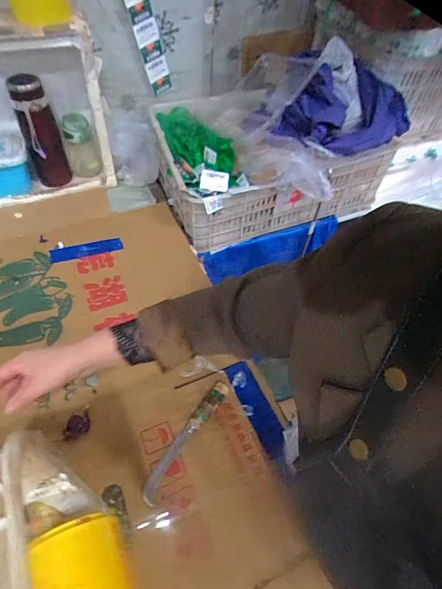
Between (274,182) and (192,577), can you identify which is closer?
(192,577)

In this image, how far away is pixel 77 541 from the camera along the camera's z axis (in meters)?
0.339

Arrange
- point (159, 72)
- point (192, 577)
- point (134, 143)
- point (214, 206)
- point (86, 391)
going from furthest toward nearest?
point (134, 143), point (159, 72), point (214, 206), point (86, 391), point (192, 577)

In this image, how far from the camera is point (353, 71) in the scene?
88.8cm

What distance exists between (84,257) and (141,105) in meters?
0.459

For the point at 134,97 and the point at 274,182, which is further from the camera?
the point at 134,97

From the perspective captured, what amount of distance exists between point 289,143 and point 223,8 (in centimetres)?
53.3

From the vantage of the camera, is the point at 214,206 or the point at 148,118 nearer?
the point at 214,206

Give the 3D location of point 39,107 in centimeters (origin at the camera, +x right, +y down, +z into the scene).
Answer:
(-41.6, -43.0, 80.8)

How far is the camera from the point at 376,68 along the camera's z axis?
0.916 meters

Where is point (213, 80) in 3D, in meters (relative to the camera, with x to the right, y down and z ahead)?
(-0.024, -0.672, 1.109)

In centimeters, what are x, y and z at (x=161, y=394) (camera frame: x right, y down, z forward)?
(-10.3, 17.5, 61.6)

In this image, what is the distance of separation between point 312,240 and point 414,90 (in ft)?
1.677

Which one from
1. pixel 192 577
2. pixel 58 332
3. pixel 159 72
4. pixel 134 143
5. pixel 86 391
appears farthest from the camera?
pixel 134 143

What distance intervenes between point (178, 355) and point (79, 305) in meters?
0.354

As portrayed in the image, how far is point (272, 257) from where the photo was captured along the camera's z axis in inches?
40.50

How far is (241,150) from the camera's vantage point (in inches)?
31.78

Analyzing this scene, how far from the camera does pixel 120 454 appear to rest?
0.551 meters

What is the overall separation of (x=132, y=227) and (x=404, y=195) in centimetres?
85.5

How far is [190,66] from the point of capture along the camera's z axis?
93.3 cm

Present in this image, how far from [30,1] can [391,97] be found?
0.825 meters

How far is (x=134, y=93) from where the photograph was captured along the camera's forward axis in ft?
3.044

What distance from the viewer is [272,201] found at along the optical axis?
35.33 inches
